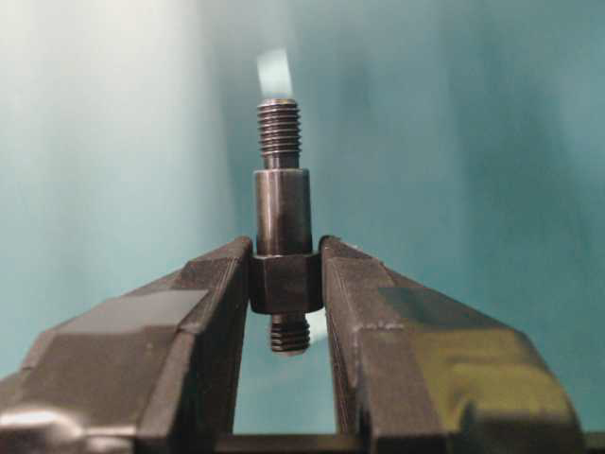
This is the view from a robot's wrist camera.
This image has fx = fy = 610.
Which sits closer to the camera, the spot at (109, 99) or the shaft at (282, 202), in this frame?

shaft at (282, 202)

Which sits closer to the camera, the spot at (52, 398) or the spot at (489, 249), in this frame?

spot at (52, 398)

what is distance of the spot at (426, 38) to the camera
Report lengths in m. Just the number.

0.233

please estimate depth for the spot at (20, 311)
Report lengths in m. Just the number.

0.229

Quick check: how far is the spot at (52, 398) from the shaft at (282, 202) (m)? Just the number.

0.095

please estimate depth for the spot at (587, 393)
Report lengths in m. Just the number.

0.205

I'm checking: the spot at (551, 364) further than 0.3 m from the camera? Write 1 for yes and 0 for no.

0

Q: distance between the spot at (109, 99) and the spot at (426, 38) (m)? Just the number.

0.125

